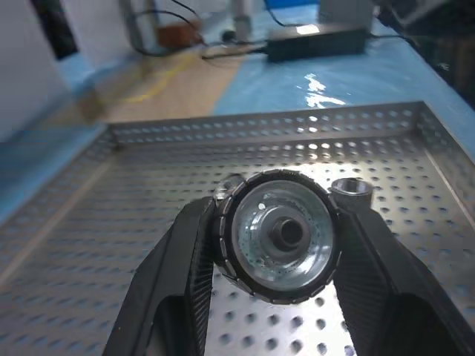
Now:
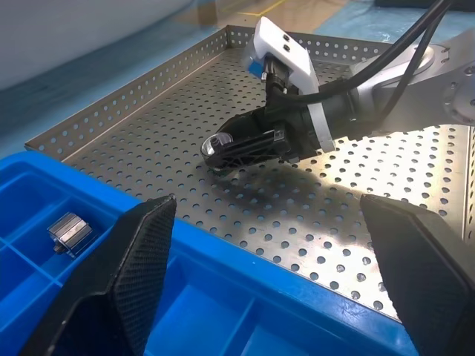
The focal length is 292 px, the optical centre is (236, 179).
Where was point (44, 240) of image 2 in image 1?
out of view
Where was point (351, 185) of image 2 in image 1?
out of view
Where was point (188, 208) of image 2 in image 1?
out of view
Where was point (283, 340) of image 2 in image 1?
out of view
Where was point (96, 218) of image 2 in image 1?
out of view
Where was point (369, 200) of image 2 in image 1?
on the gripper
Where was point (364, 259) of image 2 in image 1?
out of view
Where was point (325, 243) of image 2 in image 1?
out of view
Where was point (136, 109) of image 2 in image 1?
out of view
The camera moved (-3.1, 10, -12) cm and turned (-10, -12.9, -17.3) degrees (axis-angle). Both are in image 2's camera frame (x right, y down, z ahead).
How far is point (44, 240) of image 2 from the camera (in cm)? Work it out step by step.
In image 1: out of view, so can't triangulate
Depth by eye ≈ 22.1 cm
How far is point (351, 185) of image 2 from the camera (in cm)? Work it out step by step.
In image 1: out of view, so can't triangulate
Depth by eye ≈ 27.2 cm
